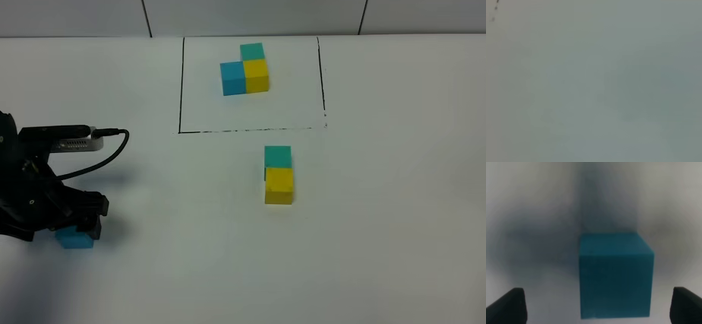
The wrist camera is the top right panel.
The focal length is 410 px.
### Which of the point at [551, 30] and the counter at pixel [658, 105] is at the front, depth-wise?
The counter at pixel [658, 105].

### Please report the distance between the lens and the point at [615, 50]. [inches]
About 18.7 in.

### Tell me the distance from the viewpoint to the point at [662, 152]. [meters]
About 0.383 m.

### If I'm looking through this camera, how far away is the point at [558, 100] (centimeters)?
About 43.8 cm.

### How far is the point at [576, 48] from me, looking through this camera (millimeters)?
About 484 mm.

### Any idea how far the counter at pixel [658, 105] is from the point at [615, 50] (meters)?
About 0.092 m.

